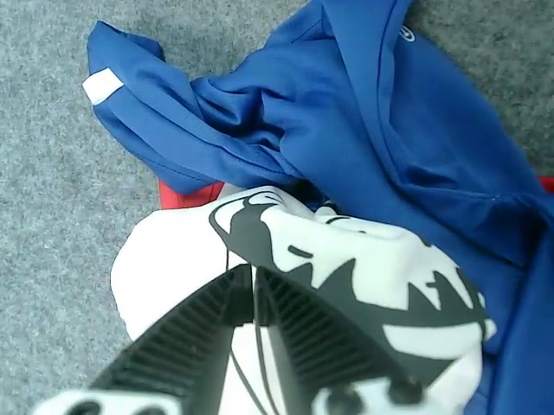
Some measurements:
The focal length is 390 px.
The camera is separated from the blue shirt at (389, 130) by 15.1 cm.
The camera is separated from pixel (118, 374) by 8.2 cm.
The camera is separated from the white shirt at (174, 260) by 17.0 cm.
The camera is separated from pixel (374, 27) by 15.4 cm.
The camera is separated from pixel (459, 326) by 11.8 cm.
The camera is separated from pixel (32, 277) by 26.2 cm.
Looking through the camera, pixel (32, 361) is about 27.0 cm away.
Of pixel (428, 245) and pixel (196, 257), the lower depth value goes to pixel (428, 245).
